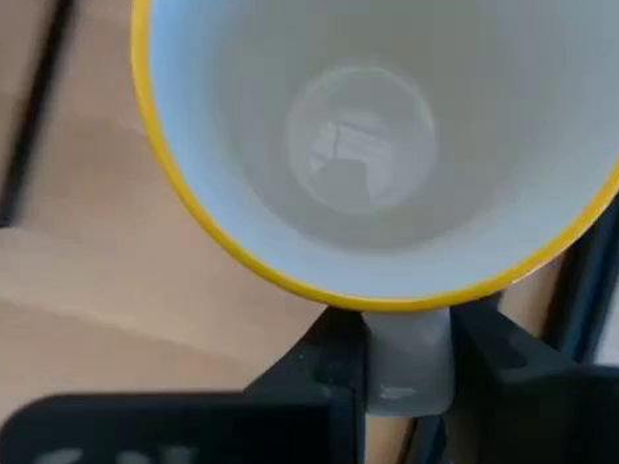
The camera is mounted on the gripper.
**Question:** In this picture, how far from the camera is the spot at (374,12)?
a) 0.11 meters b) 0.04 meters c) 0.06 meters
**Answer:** a) 0.11 meters

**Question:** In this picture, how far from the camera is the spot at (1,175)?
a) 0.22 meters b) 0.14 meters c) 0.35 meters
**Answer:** a) 0.22 meters

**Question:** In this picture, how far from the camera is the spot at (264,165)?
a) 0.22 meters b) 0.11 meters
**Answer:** b) 0.11 meters

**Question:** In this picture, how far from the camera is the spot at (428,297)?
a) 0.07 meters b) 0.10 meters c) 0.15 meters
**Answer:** a) 0.07 meters

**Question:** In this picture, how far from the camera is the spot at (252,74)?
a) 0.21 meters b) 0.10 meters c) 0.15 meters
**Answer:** b) 0.10 meters

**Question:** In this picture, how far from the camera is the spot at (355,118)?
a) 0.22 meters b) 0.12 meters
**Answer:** b) 0.12 meters

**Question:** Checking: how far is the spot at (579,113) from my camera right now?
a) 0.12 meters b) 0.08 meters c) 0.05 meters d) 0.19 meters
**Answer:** b) 0.08 meters

